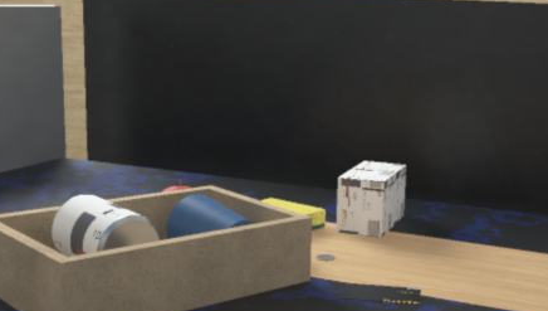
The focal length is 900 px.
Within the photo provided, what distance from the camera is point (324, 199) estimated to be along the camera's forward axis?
144.4cm

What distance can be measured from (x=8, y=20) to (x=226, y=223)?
0.753 metres

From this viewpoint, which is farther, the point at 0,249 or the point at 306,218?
the point at 306,218

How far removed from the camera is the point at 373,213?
1221mm

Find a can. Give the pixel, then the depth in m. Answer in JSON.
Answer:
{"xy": [98, 227], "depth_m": 0.939}

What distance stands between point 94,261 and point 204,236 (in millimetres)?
123

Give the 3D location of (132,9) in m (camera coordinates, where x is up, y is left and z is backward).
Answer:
(0.272, 0.263, -1.747)

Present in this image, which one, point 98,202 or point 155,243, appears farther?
point 98,202

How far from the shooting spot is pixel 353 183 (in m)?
1.224

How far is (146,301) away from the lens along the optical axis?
0.903 m

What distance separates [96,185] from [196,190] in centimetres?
40.9

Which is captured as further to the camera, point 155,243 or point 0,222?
point 0,222

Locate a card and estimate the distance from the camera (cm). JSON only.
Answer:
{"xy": [381, 294], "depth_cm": 98.9}

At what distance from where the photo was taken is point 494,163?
1496mm

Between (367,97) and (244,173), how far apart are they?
28.5cm

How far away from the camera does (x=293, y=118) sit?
164.1cm

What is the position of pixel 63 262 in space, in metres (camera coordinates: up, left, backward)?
(-0.098, 0.191, -0.842)

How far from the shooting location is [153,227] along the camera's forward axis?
0.959 metres

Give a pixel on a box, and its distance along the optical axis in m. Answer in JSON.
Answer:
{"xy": [371, 199], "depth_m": 1.219}

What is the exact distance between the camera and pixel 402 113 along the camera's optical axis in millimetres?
1552
